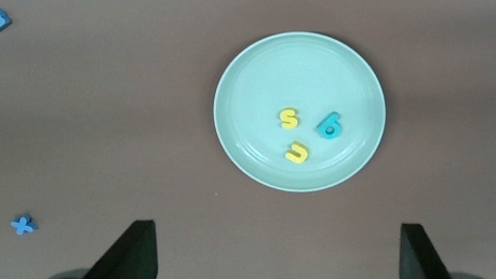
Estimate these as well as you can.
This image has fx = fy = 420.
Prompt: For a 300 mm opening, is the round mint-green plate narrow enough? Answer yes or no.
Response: Yes.

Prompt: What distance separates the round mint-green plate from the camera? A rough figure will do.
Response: 486 mm.

